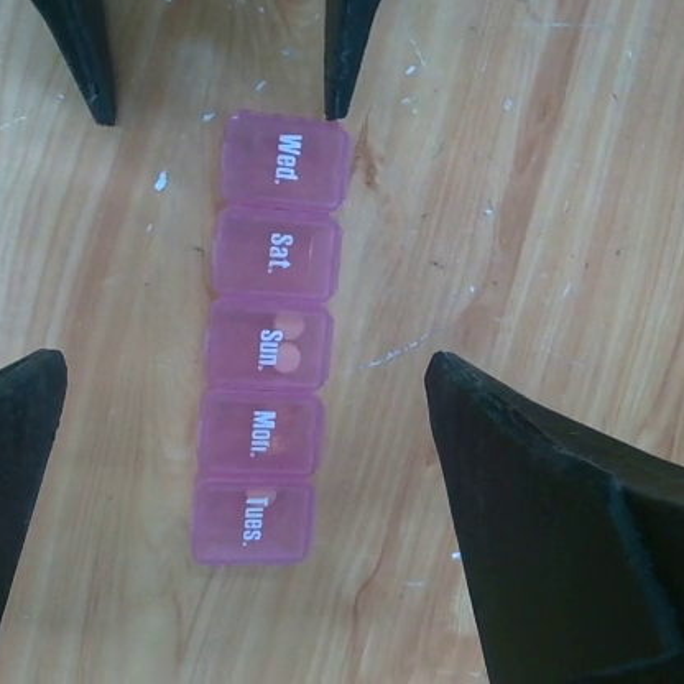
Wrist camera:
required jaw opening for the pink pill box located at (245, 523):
2.8 cm
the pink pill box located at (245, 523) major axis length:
4.3 cm
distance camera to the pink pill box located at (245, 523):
21.8 cm
